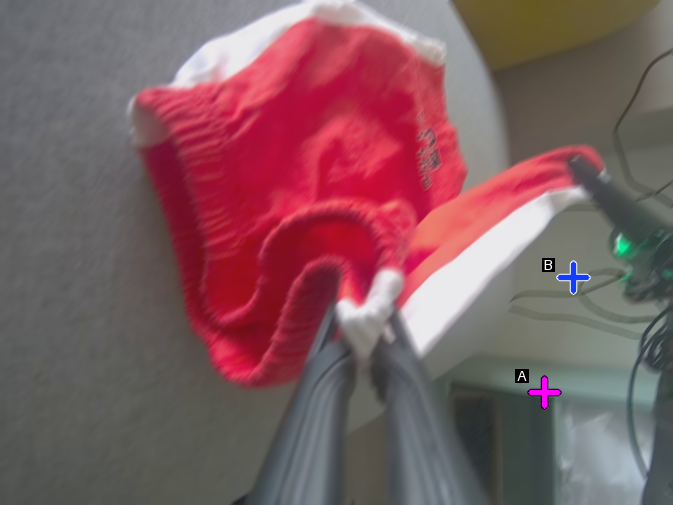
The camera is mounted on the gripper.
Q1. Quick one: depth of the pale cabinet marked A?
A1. 31.4 inches

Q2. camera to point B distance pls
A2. 34.0 inches

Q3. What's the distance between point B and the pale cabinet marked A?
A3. 12.1 inches

